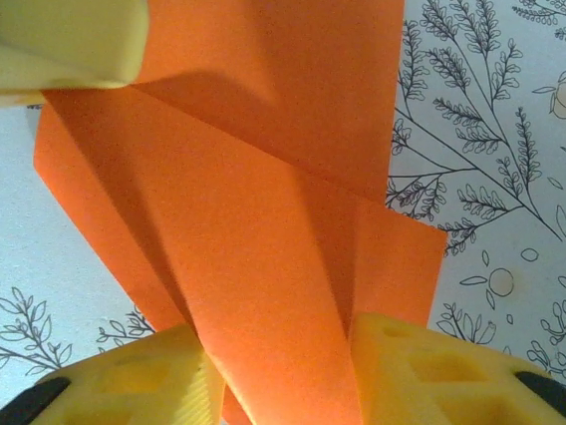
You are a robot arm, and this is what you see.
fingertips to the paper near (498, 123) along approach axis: 0.05 m
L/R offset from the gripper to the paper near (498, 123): right 0.07 m
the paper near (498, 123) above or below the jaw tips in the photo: above
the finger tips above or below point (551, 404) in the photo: above
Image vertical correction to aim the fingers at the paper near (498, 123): up
